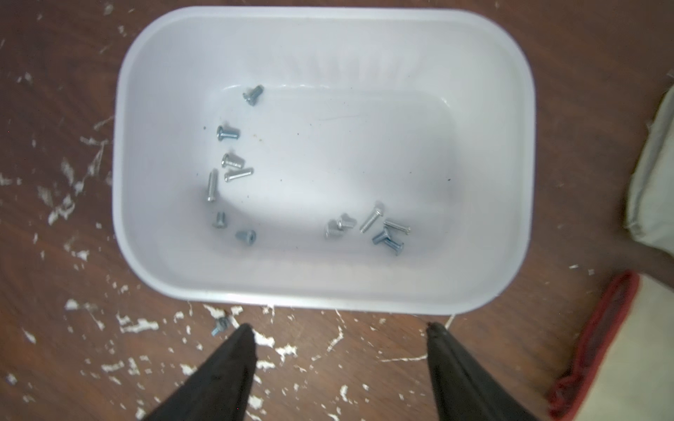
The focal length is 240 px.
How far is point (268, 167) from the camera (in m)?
0.20
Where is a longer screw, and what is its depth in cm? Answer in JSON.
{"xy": [377, 212], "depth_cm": 19.4}
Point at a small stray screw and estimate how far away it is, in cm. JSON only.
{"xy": [396, 246], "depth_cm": 19.4}
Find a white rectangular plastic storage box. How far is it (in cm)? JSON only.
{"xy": [391, 114], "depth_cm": 19.5}
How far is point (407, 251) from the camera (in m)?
0.20
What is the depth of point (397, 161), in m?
0.20
